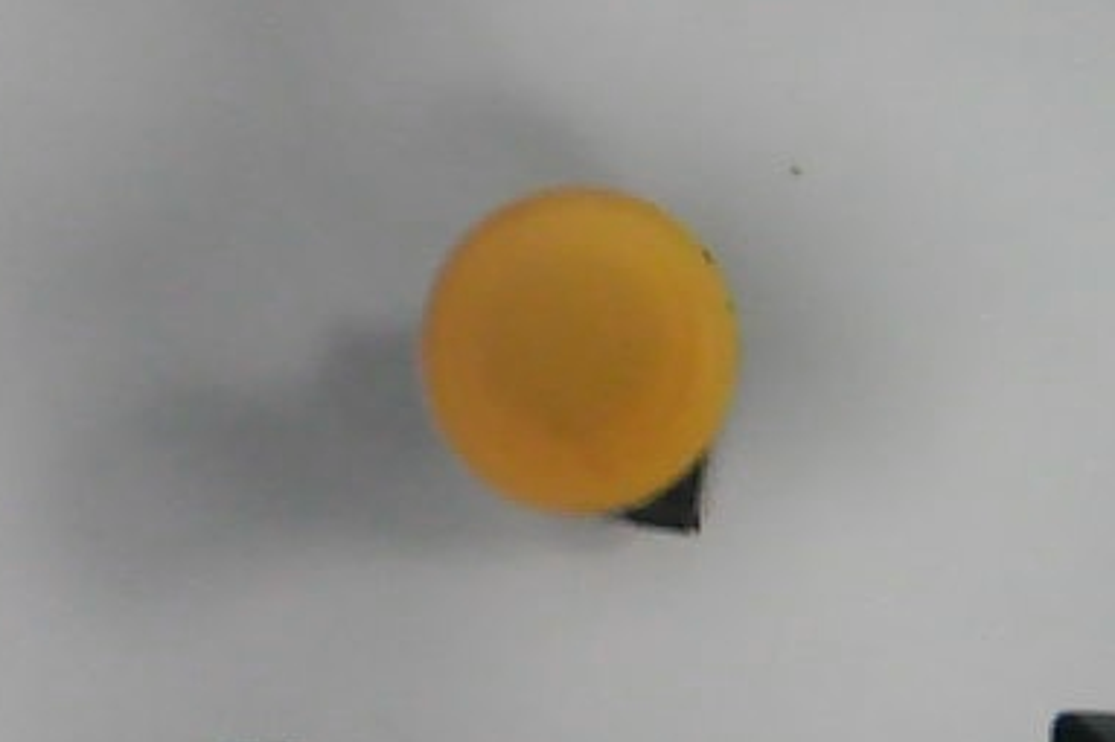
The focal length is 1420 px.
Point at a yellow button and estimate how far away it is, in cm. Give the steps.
Location: (580, 318)
Endpoints: (579, 190), (579, 510)
Size in the image = 510 - 190 = 320 px
Actual size ~ 4.0 cm
Depth = focal length * actual size / size in the image = 1420 * 4.0 / 320 = 17.8 cm
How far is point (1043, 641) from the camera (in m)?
0.241
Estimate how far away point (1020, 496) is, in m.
0.243
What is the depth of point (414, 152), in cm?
25.4
